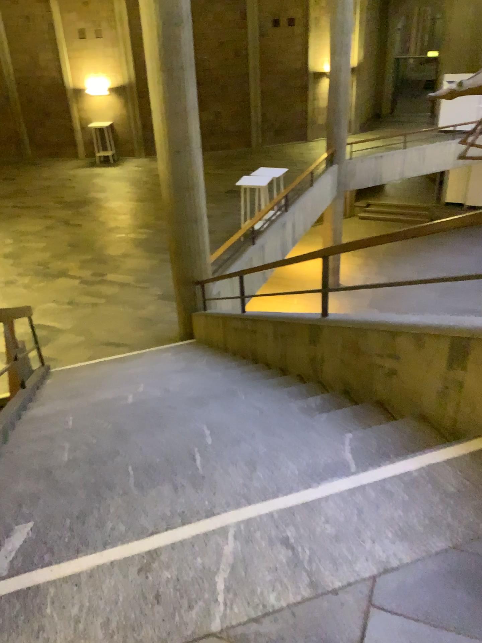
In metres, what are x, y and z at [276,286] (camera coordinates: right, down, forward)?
(0.28, -0.22, 4.15)

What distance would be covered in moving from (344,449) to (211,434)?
30.9 inches

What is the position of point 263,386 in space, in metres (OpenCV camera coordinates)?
(0.16, 0.48, 3.57)

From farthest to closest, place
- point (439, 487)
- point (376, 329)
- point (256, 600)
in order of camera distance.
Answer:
point (376, 329), point (439, 487), point (256, 600)

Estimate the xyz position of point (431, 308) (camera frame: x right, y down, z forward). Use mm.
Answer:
(965, -28, 2699)

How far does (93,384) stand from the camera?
4688 mm

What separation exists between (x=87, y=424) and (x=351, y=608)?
7.56ft

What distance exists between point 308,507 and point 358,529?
165mm

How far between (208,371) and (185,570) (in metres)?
3.00

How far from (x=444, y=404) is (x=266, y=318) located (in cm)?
217

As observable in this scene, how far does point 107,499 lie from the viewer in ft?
6.68

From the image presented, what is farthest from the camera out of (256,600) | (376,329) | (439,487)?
(376,329)

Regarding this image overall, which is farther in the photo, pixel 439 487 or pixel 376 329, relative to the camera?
pixel 376 329

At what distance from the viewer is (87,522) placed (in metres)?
1.87

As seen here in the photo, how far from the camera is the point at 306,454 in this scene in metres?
2.19

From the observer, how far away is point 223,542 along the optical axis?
5.19 feet

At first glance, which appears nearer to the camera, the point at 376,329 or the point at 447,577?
the point at 447,577

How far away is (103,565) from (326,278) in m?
2.17

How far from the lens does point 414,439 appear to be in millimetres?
2137

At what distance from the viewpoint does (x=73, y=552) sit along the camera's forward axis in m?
1.66

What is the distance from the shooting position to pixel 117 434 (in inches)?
117

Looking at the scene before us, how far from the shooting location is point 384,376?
2561 mm
